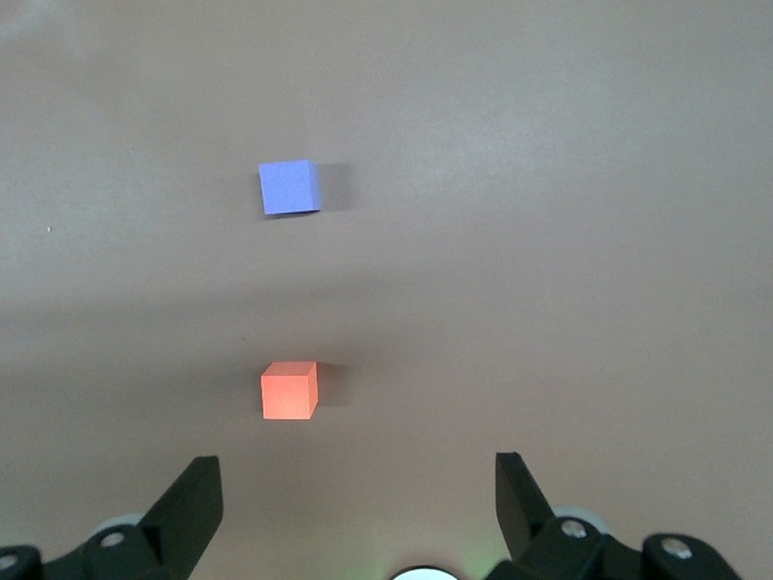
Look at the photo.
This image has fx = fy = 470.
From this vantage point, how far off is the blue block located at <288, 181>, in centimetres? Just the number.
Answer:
56.5
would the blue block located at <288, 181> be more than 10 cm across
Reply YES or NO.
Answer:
NO.
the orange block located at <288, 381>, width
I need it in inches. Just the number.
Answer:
2.9
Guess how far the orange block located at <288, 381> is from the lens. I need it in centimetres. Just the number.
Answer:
61.0
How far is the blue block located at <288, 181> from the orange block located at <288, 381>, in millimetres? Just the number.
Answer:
254
